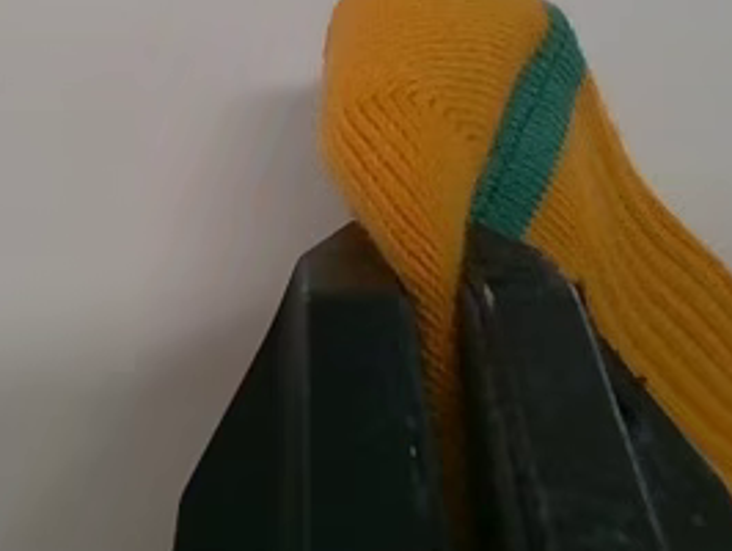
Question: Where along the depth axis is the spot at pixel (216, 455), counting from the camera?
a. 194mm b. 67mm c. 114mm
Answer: b

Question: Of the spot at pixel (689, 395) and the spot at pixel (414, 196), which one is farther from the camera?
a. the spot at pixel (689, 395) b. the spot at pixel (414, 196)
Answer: a

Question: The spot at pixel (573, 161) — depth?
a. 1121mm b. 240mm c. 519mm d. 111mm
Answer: d

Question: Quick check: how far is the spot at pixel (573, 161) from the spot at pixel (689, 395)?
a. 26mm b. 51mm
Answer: a

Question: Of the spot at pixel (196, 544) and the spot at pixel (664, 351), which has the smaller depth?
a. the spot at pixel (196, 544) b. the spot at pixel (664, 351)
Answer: a

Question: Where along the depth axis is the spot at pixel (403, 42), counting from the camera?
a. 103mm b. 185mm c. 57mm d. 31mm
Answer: a

